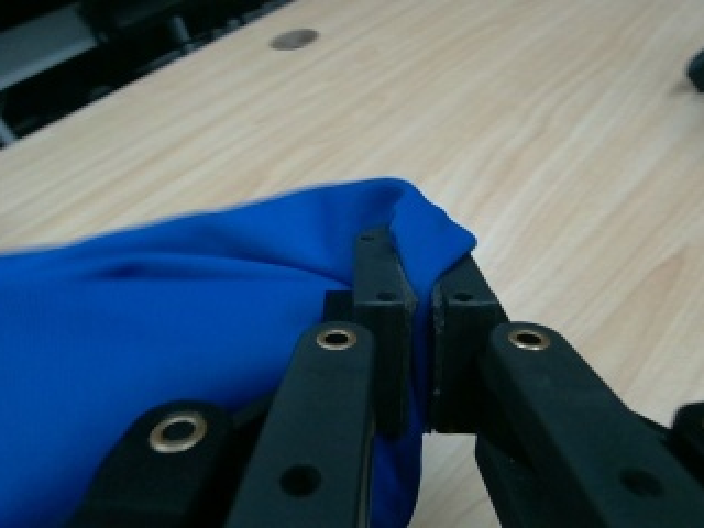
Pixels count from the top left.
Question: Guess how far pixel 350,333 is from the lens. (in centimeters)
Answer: 7.7 cm.

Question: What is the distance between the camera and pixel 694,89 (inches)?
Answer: 12.5 in.

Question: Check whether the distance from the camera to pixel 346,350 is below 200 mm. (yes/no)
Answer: Yes.

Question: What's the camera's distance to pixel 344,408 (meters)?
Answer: 0.061 m.

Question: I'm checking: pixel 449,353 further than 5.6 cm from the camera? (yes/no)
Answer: Yes.

